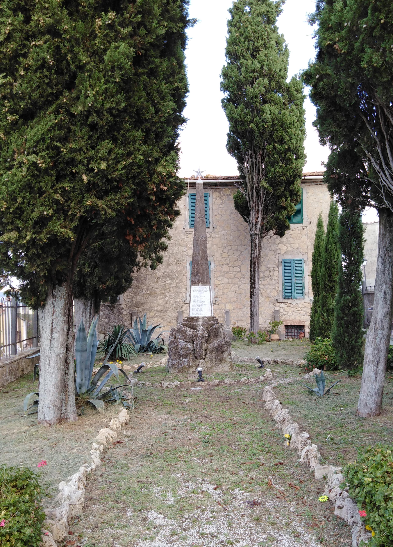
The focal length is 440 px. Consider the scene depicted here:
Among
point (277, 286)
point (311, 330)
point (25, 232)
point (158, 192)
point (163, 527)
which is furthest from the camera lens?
point (277, 286)

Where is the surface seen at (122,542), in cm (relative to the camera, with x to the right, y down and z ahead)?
(-51, 184, 302)

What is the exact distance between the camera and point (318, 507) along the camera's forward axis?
3.47 meters

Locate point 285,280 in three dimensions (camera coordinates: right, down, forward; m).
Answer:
(3.36, 0.28, 16.69)

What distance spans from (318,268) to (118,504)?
11579mm

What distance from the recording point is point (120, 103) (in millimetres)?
4816

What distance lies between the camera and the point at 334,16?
4602mm

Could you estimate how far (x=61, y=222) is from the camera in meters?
4.78

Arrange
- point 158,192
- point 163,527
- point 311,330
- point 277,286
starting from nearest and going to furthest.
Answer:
1. point 163,527
2. point 158,192
3. point 311,330
4. point 277,286

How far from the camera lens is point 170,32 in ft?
19.1

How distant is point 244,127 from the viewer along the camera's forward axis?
47.6 ft

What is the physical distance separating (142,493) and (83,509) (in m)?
0.54

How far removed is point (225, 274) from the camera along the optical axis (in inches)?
656

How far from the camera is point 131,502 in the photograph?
11.8ft

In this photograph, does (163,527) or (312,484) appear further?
(312,484)

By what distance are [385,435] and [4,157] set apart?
4.98 meters

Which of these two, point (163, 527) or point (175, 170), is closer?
point (163, 527)

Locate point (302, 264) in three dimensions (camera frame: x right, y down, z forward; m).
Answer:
(3.98, -0.32, 16.69)

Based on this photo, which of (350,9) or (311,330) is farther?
(311,330)

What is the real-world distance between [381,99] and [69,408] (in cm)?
504

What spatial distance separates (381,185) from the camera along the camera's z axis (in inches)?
208

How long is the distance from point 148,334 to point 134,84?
8.45 m

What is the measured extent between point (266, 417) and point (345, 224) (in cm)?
463
